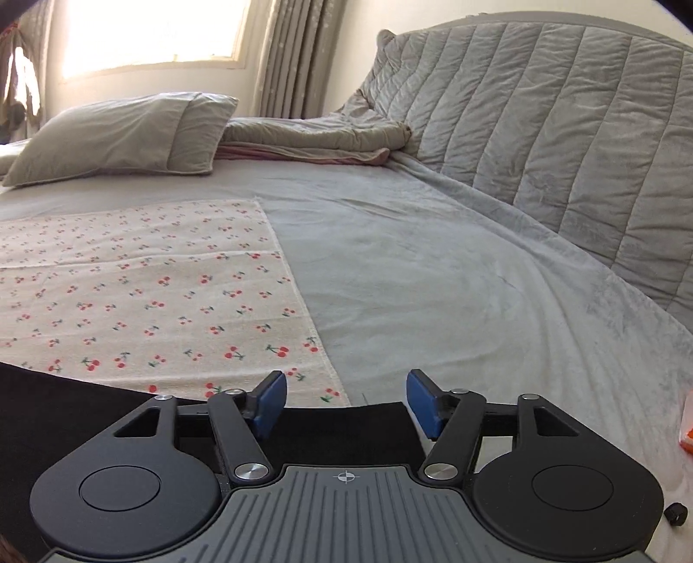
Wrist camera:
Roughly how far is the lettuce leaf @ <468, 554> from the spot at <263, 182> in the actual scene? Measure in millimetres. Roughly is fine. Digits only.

Not found.

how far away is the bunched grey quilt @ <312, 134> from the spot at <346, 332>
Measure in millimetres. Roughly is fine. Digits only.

820

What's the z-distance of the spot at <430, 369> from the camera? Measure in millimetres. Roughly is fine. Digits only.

262

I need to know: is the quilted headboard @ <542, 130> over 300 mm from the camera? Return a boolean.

True

